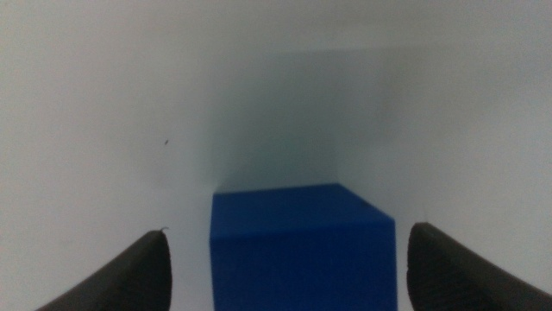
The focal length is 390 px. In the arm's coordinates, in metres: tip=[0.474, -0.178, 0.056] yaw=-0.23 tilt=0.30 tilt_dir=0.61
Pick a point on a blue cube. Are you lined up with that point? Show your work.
Blue cube: at (302, 241)
Going straight down, the gripper lands at: (288, 257)
Error right in the picture ≈ 0.002 m
Error up in the picture ≈ 0.008 m
Picture right, in the arm's axes = (cos(yaw), sin(yaw)) = (cos(-0.23), sin(-0.23)) = (0.974, -0.228)
Picture up, in the arm's axes = (-sin(yaw), cos(yaw)) = (0.228, 0.974)
Move = error right * picture right + error up * picture up = 0.002 * (0.974, -0.228) + 0.008 * (0.228, 0.974) = (0.004, 0.007) m
New position = tip + move = (0.474, -0.178) + (0.004, 0.007) = (0.478, -0.171) m
Distance to move = sqrt(0.004^2 + 0.007^2) = 0.008 m
Lined up (within 0.02 m)? 0.008 < 0.02, so yes
